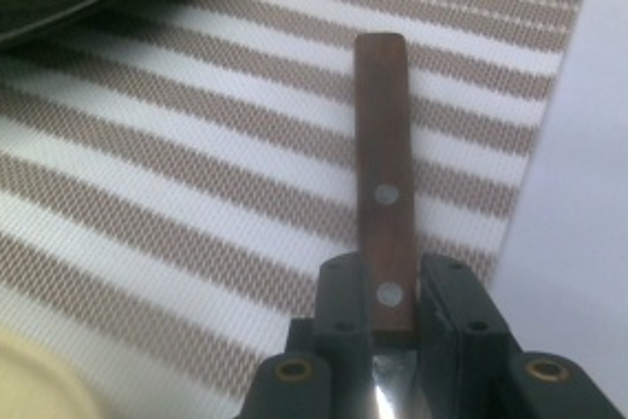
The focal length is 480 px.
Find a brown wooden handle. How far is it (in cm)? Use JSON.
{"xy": [382, 84], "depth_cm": 12.5}
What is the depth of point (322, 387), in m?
0.065
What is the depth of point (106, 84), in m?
0.153
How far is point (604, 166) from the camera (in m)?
0.131
